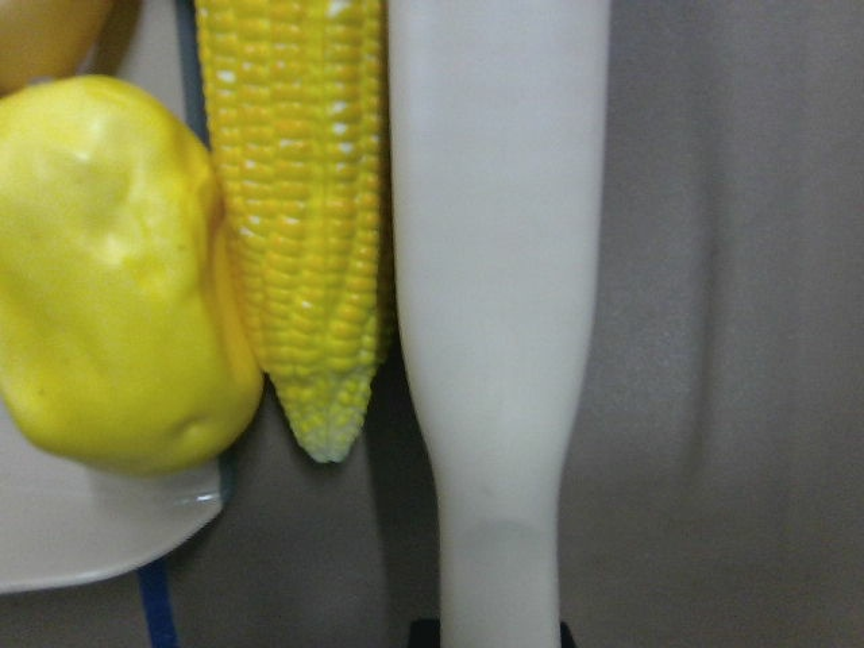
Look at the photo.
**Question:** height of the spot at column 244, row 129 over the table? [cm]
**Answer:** Around 3.6 centimeters.

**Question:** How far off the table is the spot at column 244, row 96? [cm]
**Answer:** Around 3.7 centimeters.

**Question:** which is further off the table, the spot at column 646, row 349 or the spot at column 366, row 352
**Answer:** The spot at column 366, row 352.

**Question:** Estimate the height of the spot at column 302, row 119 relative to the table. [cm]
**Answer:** Around 3.9 centimeters.

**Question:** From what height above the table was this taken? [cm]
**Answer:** Around 17.7 centimeters.

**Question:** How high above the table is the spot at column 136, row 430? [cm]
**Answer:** Around 5.0 centimeters.

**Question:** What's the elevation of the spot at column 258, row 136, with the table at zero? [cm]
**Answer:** Around 3.7 centimeters.

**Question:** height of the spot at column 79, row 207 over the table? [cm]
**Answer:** Around 5.2 centimeters.

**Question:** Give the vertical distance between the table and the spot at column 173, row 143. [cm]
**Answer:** Around 4.0 centimeters.

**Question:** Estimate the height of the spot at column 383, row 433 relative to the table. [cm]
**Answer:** Around 0.0 centimeters.

